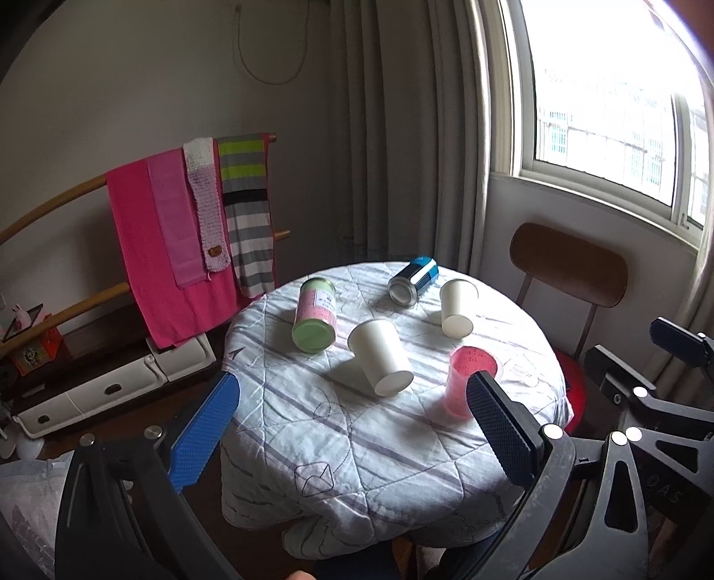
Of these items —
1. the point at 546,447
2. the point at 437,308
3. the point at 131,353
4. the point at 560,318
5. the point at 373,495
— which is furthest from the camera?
the point at 131,353

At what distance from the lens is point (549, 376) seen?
1.054 ft

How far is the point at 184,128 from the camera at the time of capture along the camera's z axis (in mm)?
960

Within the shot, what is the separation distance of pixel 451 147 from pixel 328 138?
2.850ft

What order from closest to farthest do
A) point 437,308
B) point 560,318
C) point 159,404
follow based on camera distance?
point 437,308
point 560,318
point 159,404

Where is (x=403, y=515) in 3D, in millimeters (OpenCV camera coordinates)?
(52, 221, 204)

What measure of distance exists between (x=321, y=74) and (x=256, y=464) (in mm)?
1776

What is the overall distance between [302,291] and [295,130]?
124.6cm

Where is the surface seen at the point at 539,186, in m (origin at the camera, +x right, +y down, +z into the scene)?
(0.651, -0.370, 0.732)

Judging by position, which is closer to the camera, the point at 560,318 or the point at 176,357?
the point at 560,318

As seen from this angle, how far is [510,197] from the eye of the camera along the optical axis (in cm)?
83.9

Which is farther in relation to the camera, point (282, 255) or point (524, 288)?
point (282, 255)

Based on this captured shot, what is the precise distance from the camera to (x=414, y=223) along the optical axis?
1184mm

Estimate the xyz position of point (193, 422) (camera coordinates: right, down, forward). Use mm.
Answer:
(-51, 42, 72)

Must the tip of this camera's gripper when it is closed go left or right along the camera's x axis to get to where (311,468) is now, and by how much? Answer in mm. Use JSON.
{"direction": "left", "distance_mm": 41}

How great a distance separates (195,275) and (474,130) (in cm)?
118.6

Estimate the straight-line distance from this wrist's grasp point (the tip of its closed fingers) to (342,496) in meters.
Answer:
0.187

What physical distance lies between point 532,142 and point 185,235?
1.419 metres

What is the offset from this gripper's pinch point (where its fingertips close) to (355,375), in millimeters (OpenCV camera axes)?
(7, 77, 233)

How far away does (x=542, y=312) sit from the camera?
32.74 inches

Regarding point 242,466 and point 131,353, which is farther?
point 131,353

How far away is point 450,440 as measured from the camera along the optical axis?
26.3 centimetres

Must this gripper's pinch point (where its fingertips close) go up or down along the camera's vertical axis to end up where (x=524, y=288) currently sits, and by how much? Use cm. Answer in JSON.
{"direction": "up", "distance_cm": 5.5}

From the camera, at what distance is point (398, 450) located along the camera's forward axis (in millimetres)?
257

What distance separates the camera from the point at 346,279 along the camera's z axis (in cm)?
61.3

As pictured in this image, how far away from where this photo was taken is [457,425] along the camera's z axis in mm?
279

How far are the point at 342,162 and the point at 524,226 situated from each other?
103.9cm
